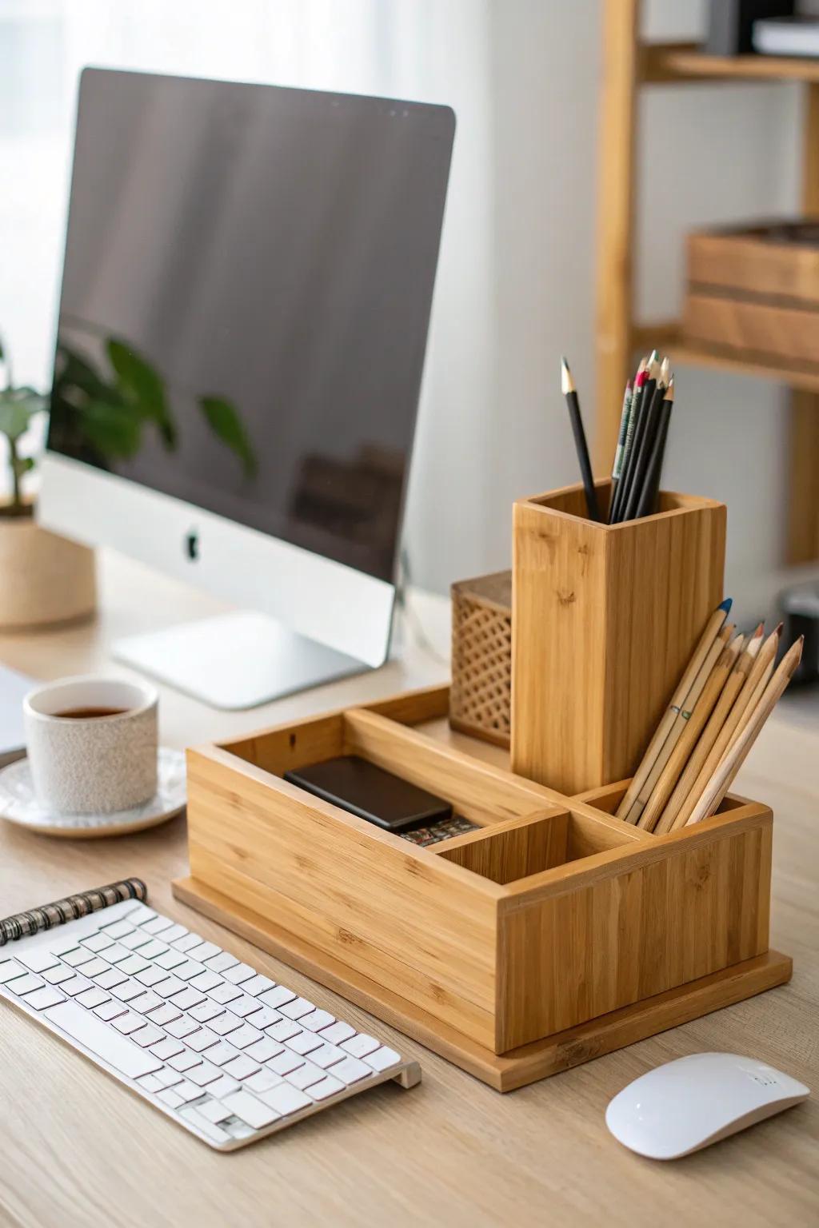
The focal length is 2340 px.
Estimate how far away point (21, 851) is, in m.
1.374
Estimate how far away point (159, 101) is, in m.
1.629
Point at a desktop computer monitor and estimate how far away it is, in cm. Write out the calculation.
Pixel: (245, 364)
Endpoints: (245, 89), (250, 703)
Apparent size = sqrt((250 - 245)^2 + (703 - 89)^2) = 614 px
Actual size ≈ 41.1 cm
Distance = focal length * actual size / apparent size = 2340 * 41.1 / 614 = 156.6 cm
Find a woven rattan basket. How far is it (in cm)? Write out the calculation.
Pixel: (481, 657)
Endpoints: (481, 737), (483, 576)
Apparent size = sqrt((483 - 481)^2 + (737 - 576)^2) = 161 px
Actual size ≈ 9.9 cm
Distance = focal length * actual size / apparent size = 2340 * 9.9 / 161 = 143.9 cm
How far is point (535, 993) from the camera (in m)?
1.144
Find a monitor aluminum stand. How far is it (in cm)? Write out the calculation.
Pixel: (236, 659)
Endpoints: (113, 652), (371, 667)
Apparent size = sqrt((371 - 113)^2 + (667 - 652)^2) = 258 px
Actual size ≈ 18.5 cm
Distance = focal length * actual size / apparent size = 2340 * 18.5 / 258 = 167.8 cm
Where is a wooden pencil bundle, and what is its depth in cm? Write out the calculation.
Pixel: (673, 707)
Endpoints: (619, 818), (727, 597)
Apparent size = sqrt((727 - 619)^2 + (818 - 597)^2) = 246 px
Actual size ≈ 13.0 cm
Distance = focal length * actual size / apparent size = 2340 * 13.0 / 246 = 123.7 cm
